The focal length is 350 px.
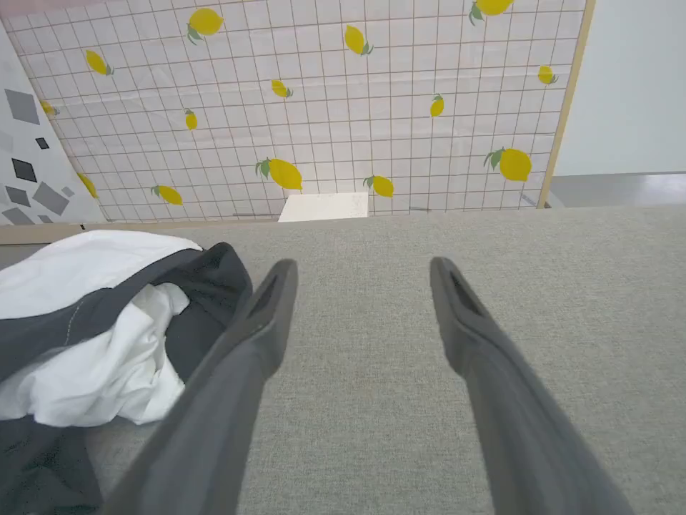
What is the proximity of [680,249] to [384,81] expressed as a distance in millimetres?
649

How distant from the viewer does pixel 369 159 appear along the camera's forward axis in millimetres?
906

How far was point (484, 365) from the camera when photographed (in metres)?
0.09

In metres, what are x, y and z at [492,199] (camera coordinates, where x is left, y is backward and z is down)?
(-0.409, -0.947, -0.158)

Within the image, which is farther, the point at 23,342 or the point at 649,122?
the point at 649,122

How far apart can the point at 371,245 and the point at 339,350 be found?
146 mm

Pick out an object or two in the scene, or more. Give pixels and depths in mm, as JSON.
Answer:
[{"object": "garment", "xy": [73, 335], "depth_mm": 200}]

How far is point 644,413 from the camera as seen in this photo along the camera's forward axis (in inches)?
8.29

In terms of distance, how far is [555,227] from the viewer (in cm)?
38.3

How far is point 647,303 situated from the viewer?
279 mm

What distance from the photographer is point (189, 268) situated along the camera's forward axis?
0.880ft

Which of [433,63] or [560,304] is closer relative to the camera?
[560,304]

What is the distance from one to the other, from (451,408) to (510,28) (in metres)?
0.80

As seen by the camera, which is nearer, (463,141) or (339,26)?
(339,26)

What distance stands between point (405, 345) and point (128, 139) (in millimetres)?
962

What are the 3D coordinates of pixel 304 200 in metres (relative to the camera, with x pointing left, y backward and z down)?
(0.106, -0.964, -0.158)

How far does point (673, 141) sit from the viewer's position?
1003 mm

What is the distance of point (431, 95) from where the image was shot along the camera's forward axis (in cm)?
79.6
